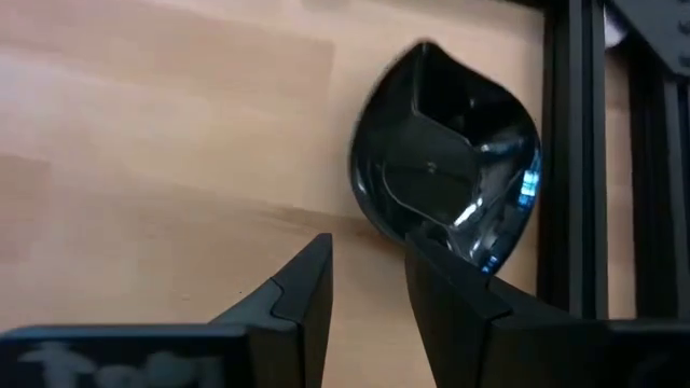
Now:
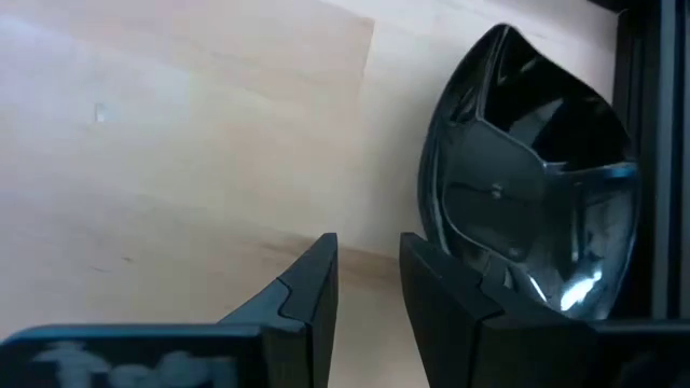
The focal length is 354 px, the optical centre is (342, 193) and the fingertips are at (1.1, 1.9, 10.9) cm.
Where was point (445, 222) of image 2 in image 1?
[387, 194]
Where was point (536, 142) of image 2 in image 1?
[463, 129]
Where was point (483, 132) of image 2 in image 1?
[417, 117]
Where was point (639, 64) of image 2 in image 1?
[552, 57]
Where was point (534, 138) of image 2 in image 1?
[461, 126]
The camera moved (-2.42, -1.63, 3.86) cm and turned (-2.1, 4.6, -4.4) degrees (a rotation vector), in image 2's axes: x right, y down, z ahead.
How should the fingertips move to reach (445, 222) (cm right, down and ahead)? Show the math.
In image 1: (387, 194)
Lens distortion: small
Corrected for the turn = (387, 194) rotated by (2.1, -4.6, 4.4) degrees = (359, 183)
Shift in x = 359 - 445 = -86 px
Pixels from centre = 359 - 342 = 17 px
Depth = (focal length × move right - pixels from centre × move ahead) / shift = (354 × (-2.42) - 17 × 3.86) / (-86) = (-856.68 - 65.62) / (-86) = -922.3 / (-86) = 10.7 cm
Right of the camera = (x - centre x) × depth / focal length = (445 - 342) × 10.7 / 354 = 3.1 cm
Down from the camera = (y - centre y) × depth / focal length = (222 - 193) × 10.7 / 354 = 0.9 cm
From the fingertips = (right, down, depth) - fingertips = (3.1, 0.9, 10.7) - (1.1, 1.9, 10.9) = (2.0, -1.0, -0.2) cm
Would the fingertips close on that exact spot? maybe
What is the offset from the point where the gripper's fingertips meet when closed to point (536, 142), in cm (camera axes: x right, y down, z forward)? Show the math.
In image 1: (463, 129)
Lens distortion: small
Corrected for the turn = (463, 129) rotated by (2.1, -4.6, 4.4) degrees = (438, 125)
Shift in x = 438 - 536 = -98 px
Pixels from centre = 438 - 342 = 96 px
Depth = (focal length × move right - pixels from centre × move ahead) / shift = (354 × (-2.42) - 96 × 3.86) / (-98) = (-856.68 - 370.56) / (-98) = -1227.24 / (-98) = 12.5 cm
Right of the camera = (x - centre x) × depth / focal length = (536 - 342) × 12.5 / 354 = 6.9 cm
Down from the camera = (y - centre y) × depth / focal length = (142 - 193) × 12.5 / 354 = -1.8 cm
From the fingertips = (right, down, depth) - fingertips = (6.9, -1.8, 12.5) - (1.1, 1.9, 10.9) = (5.8, -3.7, 1.6) cm
Would the fingertips close on that exact spot? no
